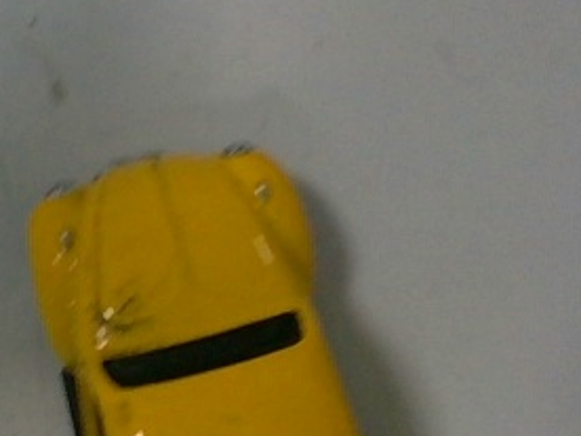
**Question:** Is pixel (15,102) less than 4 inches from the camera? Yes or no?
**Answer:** No

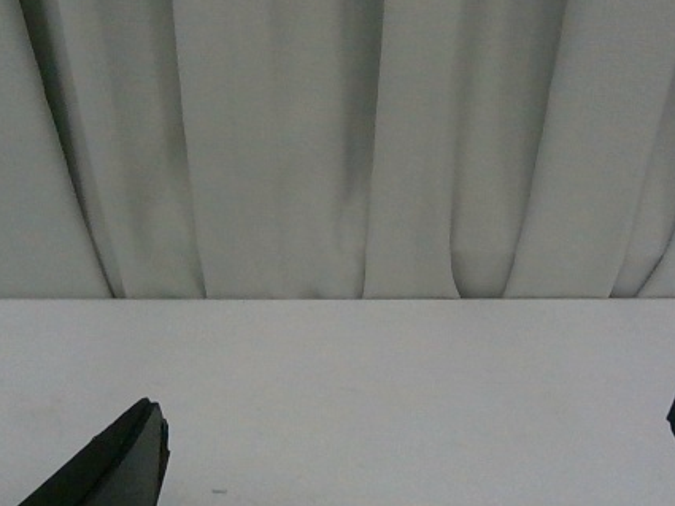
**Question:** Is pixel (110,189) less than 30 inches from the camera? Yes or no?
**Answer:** Yes

